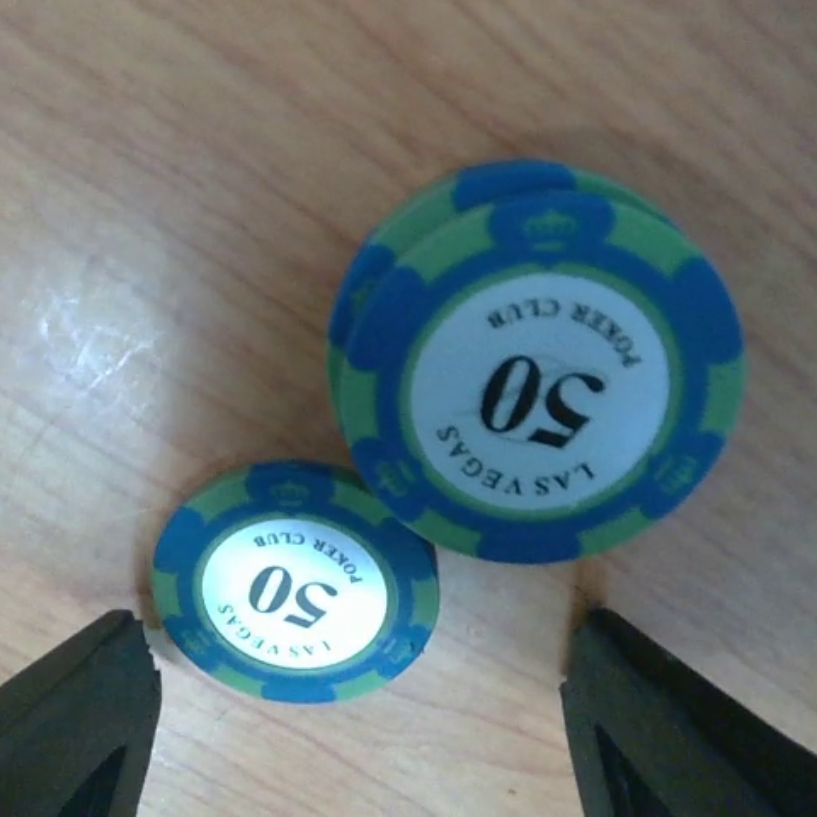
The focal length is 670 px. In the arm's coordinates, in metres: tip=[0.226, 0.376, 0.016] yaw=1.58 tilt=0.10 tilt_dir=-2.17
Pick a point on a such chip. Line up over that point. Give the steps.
Such chip: at (295, 591)
Spot straight below the gripper: (358, 643)
Gap right in the image ≈ -0.009 m
Gap up in the image ≈ 0.010 m
Image right, in the arm's axes = (cos(yaw), sin(yaw)) = (cos(1.58), sin(1.58)) = (-0.009, 1.000)
Image up, in the arm's axes = (-sin(yaw), cos(yaw)) = (-1.000, -0.009)
Move = gap right × image right + gap up × image up = -0.009 × (-0.009, 1.000) + 0.010 × (-1.000, -0.009) = (-0.010, -0.009) m
New position = tip + move = (0.226, 0.376) + (-0.010, -0.009) = (0.216, 0.367) m
Length of the move = √((-0.010)² + (-0.009)²) = 0.013 m
Lined up before the move (within 0.02 m)? 0.013 < 0.02, so yes
